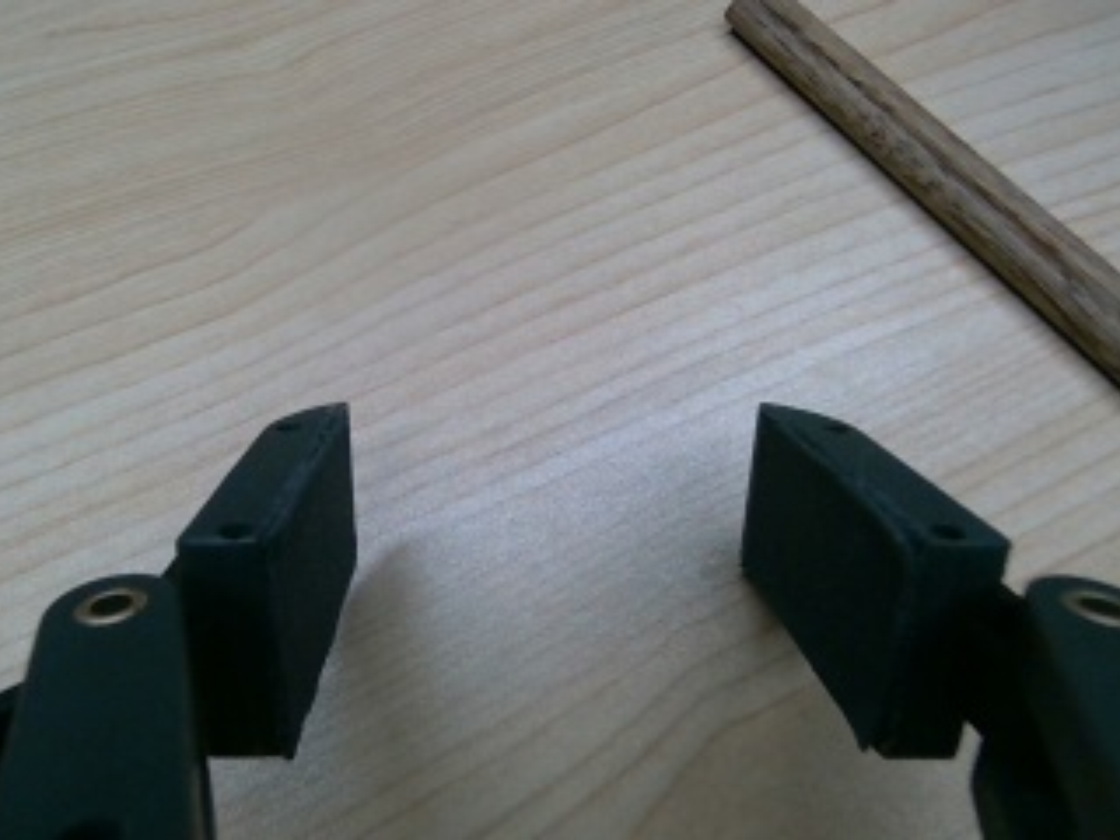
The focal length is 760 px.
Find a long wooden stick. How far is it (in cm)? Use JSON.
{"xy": [1118, 323], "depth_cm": 11.7}
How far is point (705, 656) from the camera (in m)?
0.103
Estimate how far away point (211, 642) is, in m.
0.070
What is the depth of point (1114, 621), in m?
0.061
